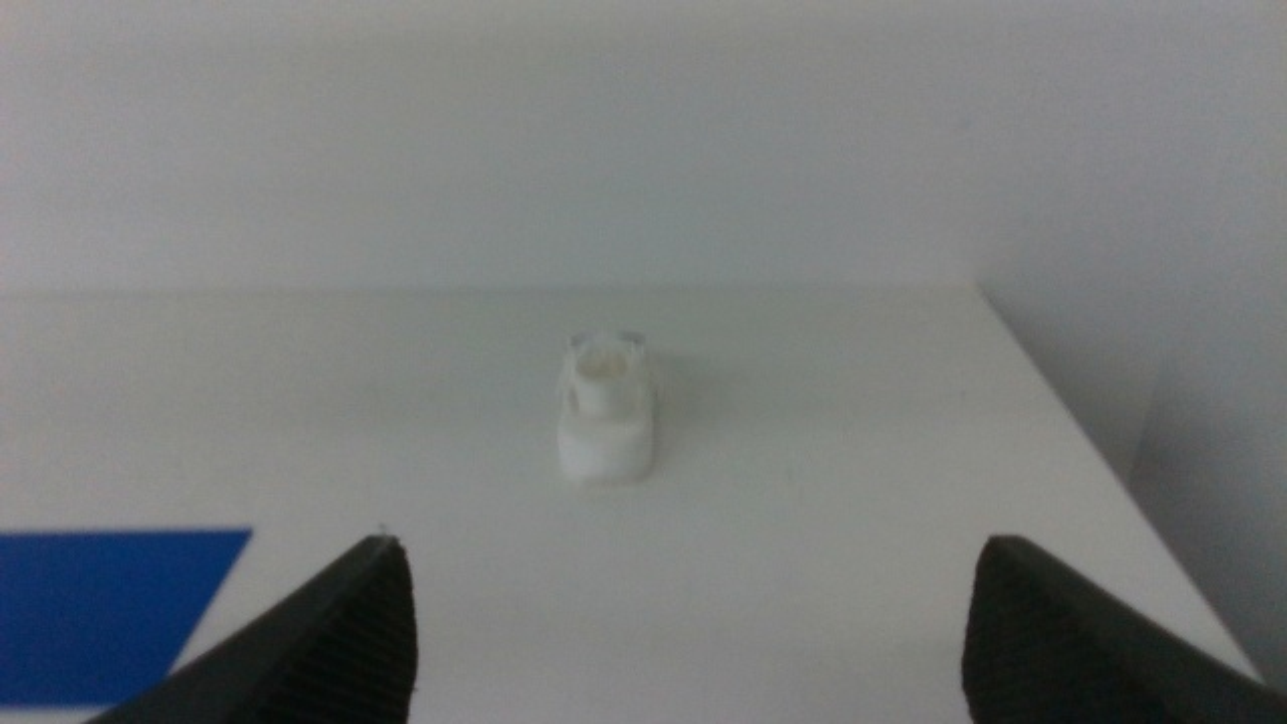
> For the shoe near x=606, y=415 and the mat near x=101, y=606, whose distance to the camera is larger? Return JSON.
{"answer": "shoe"}
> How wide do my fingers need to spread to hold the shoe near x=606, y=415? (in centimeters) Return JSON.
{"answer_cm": 4.7}
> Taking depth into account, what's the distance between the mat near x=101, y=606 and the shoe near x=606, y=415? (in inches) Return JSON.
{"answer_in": 8.9}
